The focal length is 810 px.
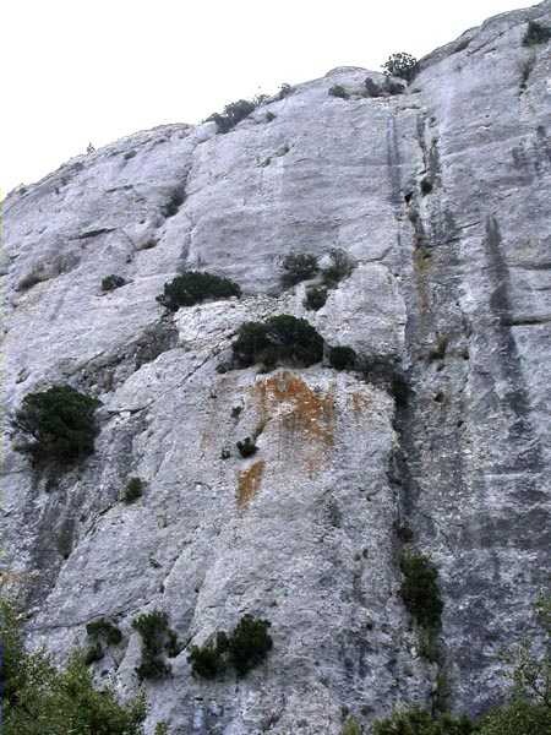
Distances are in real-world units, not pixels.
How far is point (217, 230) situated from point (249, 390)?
39.1ft

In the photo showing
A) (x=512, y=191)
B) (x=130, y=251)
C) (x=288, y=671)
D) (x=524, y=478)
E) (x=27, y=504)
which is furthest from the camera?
(x=130, y=251)

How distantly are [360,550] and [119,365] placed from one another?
13.1 metres

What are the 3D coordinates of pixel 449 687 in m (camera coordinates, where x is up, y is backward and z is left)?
(-7.23, -18.20, -3.94)

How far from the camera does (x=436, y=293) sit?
28.4m

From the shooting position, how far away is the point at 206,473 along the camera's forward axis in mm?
23594

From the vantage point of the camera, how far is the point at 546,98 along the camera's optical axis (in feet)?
115

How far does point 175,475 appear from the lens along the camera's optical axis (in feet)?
78.7

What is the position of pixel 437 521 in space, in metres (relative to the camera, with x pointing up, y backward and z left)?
(-4.14, -21.69, -4.37)

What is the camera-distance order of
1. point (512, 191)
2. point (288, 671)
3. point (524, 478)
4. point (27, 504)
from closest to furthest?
point (288, 671)
point (524, 478)
point (27, 504)
point (512, 191)

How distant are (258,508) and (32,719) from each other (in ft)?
25.7

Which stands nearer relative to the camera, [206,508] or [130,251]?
[206,508]

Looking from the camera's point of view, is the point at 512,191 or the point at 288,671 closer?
the point at 288,671

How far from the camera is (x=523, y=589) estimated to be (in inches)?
757

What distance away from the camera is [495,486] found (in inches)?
848

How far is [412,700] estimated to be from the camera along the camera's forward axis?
704 inches

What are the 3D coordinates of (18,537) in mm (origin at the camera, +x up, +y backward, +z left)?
(-5192, -24672, 7854)

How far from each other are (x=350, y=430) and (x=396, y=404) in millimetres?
2078

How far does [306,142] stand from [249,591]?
86.1 feet

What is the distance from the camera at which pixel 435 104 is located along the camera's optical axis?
131ft

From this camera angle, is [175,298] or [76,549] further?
[175,298]

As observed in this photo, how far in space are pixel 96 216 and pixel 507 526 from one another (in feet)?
91.5

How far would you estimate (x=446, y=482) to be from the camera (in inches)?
886
